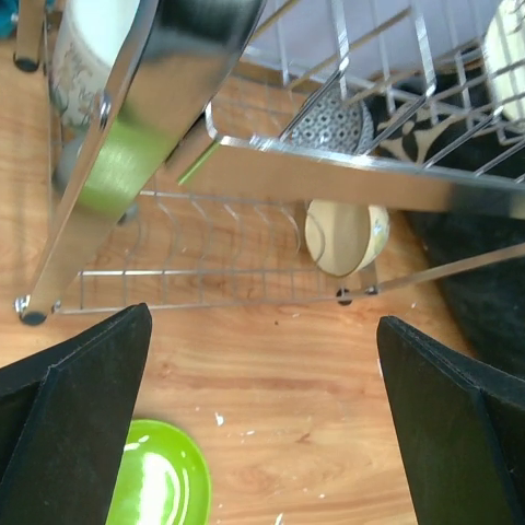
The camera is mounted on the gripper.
<question>In this wrist-cam shot, is the green plate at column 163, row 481 right of the fingers? Return a boolean.</question>
<answer>false</answer>
<question>0.4 in forward along the gripper axis — would that still leave it short of the green plate? Return a boolean.</question>
<answer>true</answer>
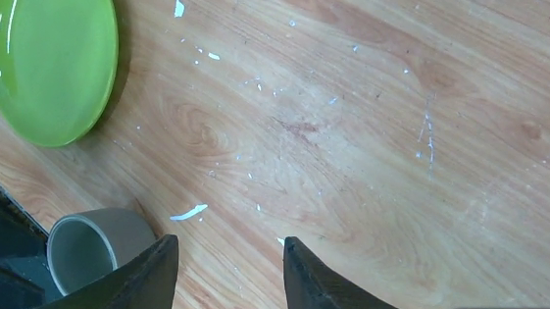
<question>In this wrist-cam shot, is the plate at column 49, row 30 right of the fingers? Return a boolean.</question>
<answer>false</answer>
<question>20 in forward along the gripper axis — would that still leave it short of the plate? Return a boolean.</question>
<answer>false</answer>
